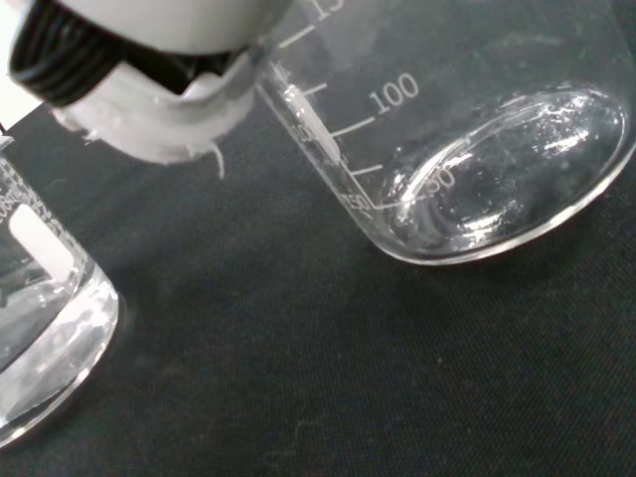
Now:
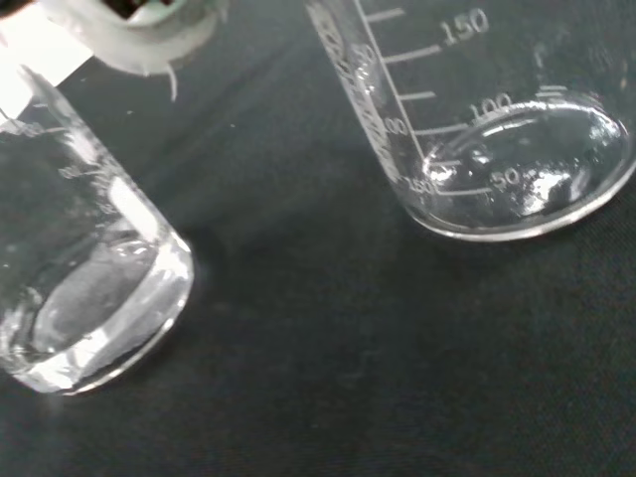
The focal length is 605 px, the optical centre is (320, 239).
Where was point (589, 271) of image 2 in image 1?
[578, 323]
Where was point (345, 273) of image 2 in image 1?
[288, 321]
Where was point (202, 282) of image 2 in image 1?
[126, 329]
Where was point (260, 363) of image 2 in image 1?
[175, 432]
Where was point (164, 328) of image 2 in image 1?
[77, 382]
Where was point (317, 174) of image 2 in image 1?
[270, 206]
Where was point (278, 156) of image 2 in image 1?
[232, 187]
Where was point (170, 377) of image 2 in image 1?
[70, 446]
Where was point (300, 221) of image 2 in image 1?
[245, 258]
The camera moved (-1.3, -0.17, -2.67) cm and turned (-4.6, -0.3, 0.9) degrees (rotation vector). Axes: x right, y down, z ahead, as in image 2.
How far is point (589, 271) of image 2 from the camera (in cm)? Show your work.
In image 1: (578, 323)
Lens distortion: small
Without the rotation = (578, 323) rotated by (4.6, 0.3, -0.9) degrees = (581, 270)
Disparity in x = 581 - 589 = -8 px, too small to triangulate
Estimated depth ~ 13.1 cm
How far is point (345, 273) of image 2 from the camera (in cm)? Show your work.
In image 1: (288, 321)
Lens distortion: small
Without the rotation = (288, 321) rotated by (4.6, 0.3, -0.9) degrees = (292, 272)
Disparity in x = 292 - 345 = -53 px
Pixels from centre = 292 - 320 = -28 px
Depth = (focal length * move right - pixels from centre * move ahead) / disparity = (605 * (-1.3) - (-28) * (-2.67)) / (-53) = (-786.5 - 74.76) / (-53) = -861.26 / (-53) = 16.3 cm
